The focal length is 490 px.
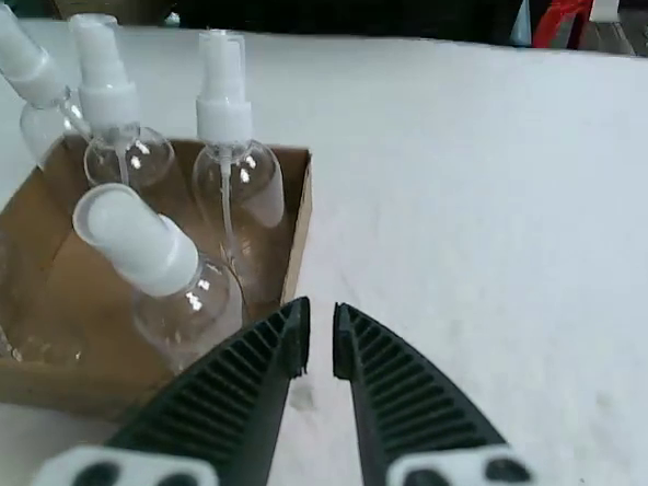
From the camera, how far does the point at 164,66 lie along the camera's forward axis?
50.3 cm

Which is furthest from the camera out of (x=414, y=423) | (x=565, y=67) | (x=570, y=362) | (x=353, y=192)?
(x=565, y=67)

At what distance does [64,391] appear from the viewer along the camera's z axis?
0.787 ft

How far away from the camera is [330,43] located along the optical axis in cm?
52.2

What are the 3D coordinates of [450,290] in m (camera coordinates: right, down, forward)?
(0.081, 0.031, 0.314)

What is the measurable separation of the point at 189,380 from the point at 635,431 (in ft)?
0.843

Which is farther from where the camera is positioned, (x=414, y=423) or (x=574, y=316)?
(x=574, y=316)

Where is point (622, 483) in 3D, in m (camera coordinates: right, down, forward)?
(0.148, 0.120, 0.239)

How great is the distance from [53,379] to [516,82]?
1.464 feet

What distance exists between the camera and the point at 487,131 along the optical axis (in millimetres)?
422

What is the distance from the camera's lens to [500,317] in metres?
0.300

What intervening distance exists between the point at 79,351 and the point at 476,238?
0.262 meters

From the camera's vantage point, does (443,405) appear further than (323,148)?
No

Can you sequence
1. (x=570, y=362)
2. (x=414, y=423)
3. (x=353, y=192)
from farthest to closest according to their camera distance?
1. (x=353, y=192)
2. (x=570, y=362)
3. (x=414, y=423)

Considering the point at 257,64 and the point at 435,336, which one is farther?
the point at 257,64

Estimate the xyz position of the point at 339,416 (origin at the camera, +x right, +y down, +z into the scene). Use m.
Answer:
(0.009, 0.093, 0.263)

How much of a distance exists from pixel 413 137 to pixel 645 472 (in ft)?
0.934

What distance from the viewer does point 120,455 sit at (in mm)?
77

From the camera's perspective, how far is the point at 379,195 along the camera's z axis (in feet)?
1.224

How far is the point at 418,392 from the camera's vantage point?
0.097 metres

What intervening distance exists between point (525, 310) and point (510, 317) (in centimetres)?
1.2

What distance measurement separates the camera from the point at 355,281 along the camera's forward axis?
1.050 feet

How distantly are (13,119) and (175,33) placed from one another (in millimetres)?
189
